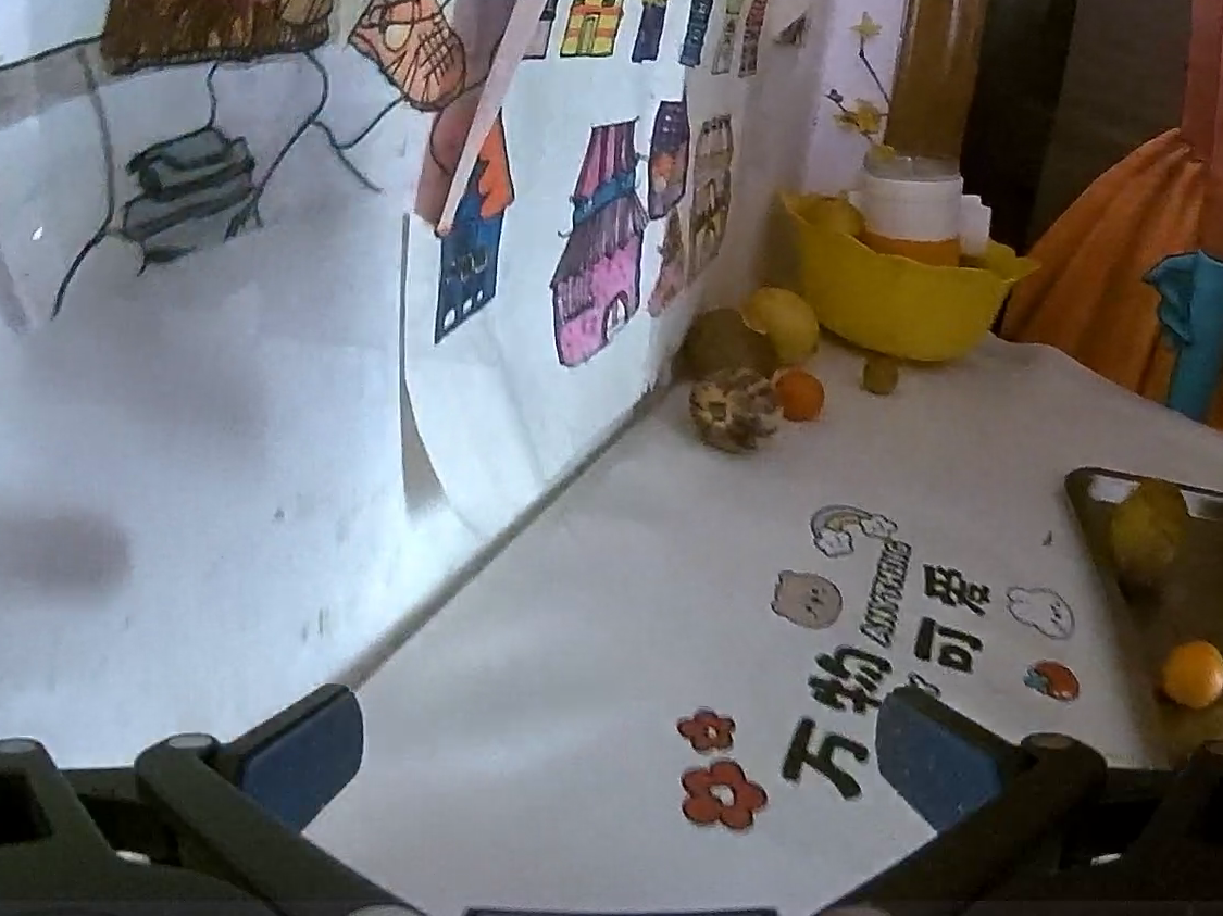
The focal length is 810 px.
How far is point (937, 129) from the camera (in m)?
0.651
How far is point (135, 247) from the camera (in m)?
0.151
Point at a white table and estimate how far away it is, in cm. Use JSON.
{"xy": [613, 593], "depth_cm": 35.7}
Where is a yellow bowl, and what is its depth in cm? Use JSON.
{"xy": [907, 289], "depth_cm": 55.6}
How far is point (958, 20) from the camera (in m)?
0.589
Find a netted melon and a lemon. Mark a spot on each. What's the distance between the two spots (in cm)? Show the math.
Netted melon: at (733, 411), depth ~ 45.8 cm
Lemon: at (782, 316), depth ~ 56.9 cm
Gap across the image ~ 9.8 cm
Depth gap = 56.9 - 45.8 = 11.1 cm
Straight-line distance = sqrt(gap across the image**2 + depth gap**2) = sqrt(9.8**2 + 11.1**2) = 14.8 cm
